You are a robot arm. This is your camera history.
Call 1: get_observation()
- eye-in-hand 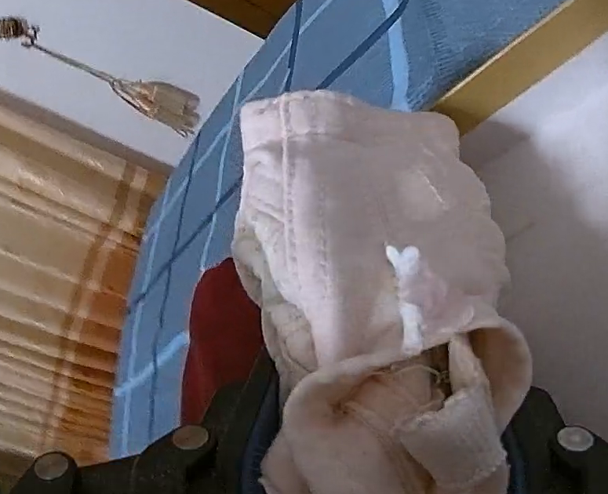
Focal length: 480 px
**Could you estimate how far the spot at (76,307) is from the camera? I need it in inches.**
56.2 inches.

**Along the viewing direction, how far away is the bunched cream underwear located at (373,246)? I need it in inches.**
4.0 inches.

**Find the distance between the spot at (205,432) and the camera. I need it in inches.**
3.6 inches.

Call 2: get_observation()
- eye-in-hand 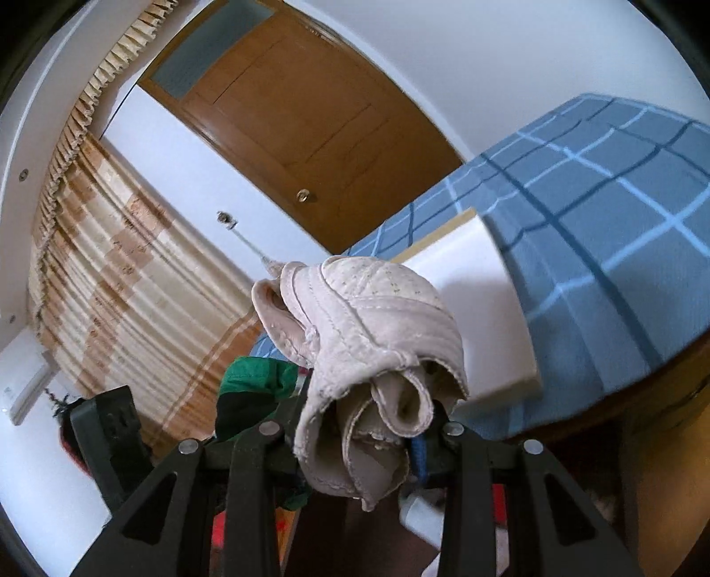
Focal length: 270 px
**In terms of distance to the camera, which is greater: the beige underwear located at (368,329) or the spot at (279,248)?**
The spot at (279,248).

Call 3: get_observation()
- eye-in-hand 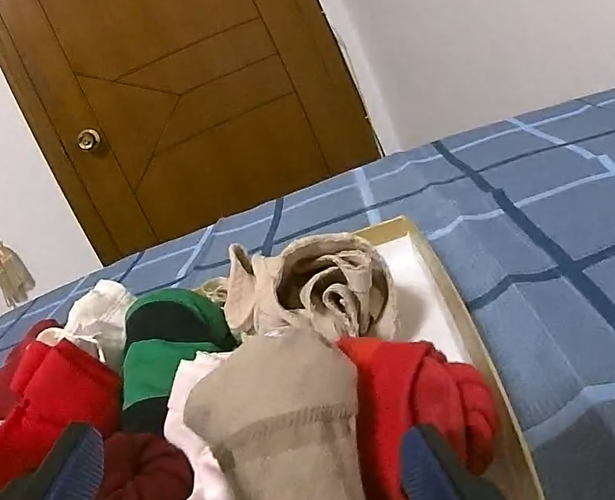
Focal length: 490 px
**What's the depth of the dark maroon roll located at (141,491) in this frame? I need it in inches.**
6.2 inches.

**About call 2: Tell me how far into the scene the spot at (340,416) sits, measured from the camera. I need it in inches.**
3.6 inches.

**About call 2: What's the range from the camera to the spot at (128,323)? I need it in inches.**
56.6 inches.

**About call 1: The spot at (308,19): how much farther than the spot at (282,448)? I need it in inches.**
10.9 inches.

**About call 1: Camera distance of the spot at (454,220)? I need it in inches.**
4.1 inches.

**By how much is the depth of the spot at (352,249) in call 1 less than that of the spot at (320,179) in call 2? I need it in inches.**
47.4 inches.

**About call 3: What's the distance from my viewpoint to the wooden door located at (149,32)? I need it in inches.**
47.8 inches.

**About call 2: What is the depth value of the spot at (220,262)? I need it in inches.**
56.2 inches.

